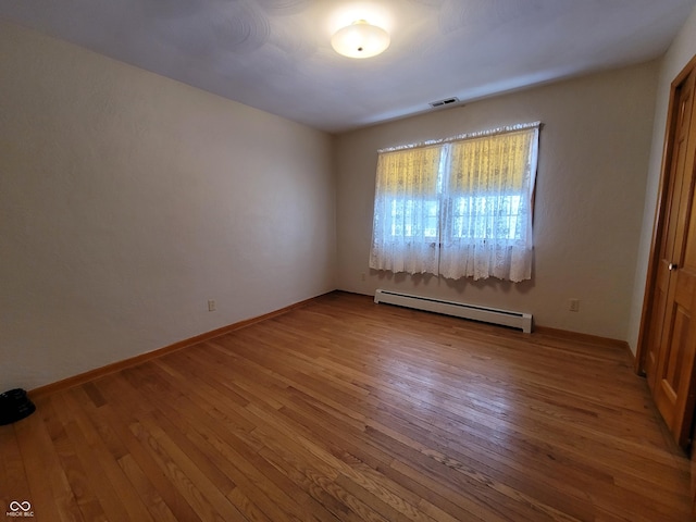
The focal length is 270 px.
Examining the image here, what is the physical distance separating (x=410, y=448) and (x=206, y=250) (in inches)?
96.1

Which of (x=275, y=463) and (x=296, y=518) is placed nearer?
(x=296, y=518)

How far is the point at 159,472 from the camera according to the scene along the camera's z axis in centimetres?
131

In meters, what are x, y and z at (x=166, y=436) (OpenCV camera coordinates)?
(-1.00, 0.97, 1.52)

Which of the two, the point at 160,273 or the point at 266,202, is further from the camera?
the point at 266,202

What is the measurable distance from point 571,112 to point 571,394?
2.40 meters

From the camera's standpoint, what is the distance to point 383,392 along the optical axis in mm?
1903

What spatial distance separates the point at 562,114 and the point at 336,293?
3.43 meters

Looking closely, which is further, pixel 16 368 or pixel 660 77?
pixel 660 77

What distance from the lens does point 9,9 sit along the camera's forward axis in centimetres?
157

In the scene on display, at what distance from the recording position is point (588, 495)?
1.17 metres

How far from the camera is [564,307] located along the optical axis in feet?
8.89

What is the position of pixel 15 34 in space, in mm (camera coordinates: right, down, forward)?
(-2051, -1400, 1694)

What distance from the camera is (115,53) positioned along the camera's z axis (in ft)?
6.62

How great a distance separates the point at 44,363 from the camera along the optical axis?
1896mm

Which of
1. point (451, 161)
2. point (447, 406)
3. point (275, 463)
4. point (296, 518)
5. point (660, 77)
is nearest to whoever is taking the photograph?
point (296, 518)

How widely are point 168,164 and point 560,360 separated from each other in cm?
376

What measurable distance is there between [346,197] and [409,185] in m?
1.07

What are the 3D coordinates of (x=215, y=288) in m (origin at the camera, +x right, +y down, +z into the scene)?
(-1.38, 0.29, 2.86)

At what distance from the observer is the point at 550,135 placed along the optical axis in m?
2.62

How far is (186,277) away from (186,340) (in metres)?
0.61

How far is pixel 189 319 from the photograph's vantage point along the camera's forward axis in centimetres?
267

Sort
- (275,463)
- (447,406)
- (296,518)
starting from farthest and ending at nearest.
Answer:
(447,406), (275,463), (296,518)
